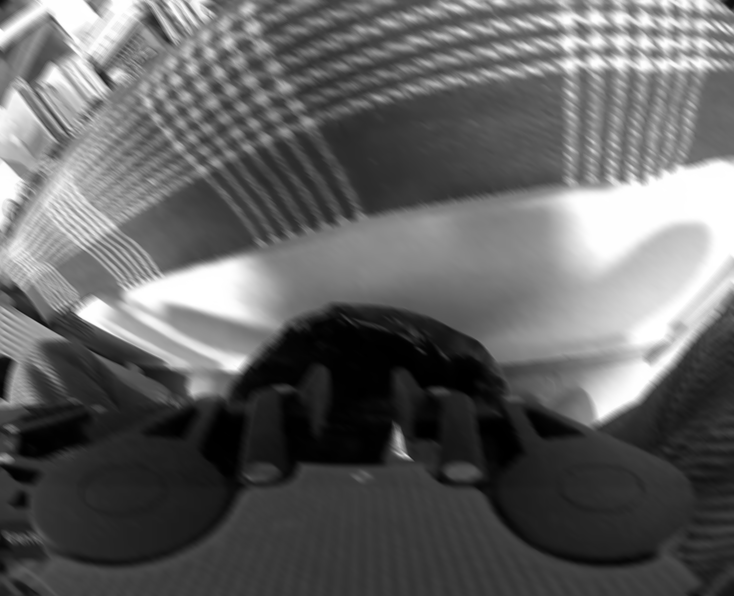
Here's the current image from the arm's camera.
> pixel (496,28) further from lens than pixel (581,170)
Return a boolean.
False
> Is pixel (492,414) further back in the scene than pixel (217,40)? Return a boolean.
False
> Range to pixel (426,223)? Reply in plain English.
10.9 inches, roughly.
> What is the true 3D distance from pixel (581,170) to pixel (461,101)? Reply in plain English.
3.1 inches
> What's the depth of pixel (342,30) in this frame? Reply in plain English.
Approximately 4.2 inches.
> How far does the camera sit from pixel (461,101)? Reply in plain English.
Maybe 5.0 inches.
